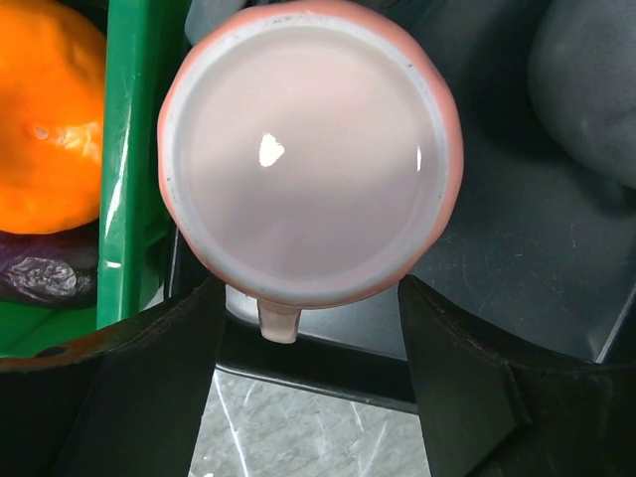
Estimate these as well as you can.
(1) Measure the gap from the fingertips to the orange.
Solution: 115 millimetres
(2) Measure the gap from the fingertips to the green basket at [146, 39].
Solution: 98 millimetres
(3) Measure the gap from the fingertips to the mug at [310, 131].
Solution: 70 millimetres
